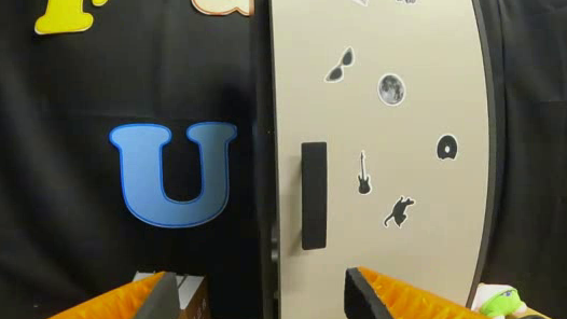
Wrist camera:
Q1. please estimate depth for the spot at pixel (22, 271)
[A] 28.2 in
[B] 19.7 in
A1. [A] 28.2 in

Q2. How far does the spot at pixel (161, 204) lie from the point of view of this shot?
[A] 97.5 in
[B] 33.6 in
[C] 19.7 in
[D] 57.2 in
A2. [B] 33.6 in

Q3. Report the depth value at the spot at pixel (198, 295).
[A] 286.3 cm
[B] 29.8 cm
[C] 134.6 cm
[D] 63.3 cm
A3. [D] 63.3 cm

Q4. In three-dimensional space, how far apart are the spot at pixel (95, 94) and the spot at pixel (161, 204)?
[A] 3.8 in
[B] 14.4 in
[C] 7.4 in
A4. [B] 14.4 in

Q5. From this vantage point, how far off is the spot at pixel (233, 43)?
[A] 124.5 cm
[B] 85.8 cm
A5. [B] 85.8 cm

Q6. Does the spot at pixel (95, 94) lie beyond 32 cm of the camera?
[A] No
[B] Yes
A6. [B] Yes

